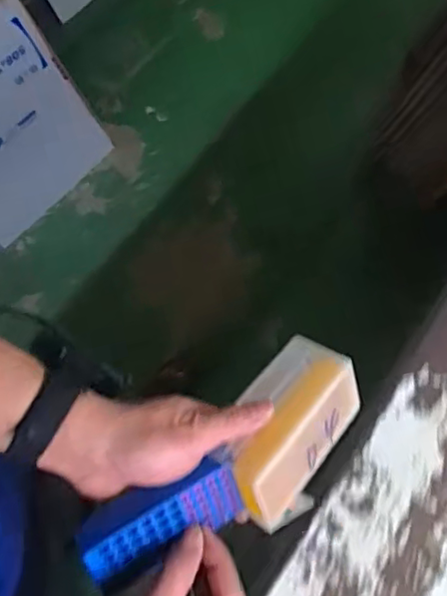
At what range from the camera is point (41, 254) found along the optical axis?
67.90 inches

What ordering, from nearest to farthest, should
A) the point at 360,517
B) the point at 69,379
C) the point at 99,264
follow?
1. the point at 69,379
2. the point at 360,517
3. the point at 99,264

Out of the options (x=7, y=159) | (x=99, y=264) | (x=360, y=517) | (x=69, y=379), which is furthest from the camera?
(x=99, y=264)

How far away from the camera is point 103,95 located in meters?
1.832

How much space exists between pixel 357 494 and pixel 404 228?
3.558 ft

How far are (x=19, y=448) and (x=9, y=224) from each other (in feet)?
4.469

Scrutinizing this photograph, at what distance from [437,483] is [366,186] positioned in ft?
3.698

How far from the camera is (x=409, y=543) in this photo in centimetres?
60.8

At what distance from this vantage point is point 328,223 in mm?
1651

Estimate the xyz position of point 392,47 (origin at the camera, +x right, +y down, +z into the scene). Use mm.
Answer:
(529, -786, 1728)

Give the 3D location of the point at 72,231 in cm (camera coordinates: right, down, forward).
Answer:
(-43.1, -20.3, 172.3)

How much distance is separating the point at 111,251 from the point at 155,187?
22.4cm

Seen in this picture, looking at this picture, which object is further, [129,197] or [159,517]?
[129,197]

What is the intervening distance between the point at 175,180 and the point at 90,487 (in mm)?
1358

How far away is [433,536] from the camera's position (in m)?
0.605

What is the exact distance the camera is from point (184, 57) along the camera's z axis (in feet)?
6.393

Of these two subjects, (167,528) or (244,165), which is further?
(244,165)

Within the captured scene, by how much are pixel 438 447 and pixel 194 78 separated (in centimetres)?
159.1

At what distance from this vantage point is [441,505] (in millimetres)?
609

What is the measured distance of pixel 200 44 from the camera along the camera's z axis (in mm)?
1971

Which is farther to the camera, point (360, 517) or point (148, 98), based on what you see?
point (148, 98)

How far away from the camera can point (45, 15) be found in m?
1.938

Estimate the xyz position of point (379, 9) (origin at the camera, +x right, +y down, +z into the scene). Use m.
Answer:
(0.626, -1.159, 2.196)
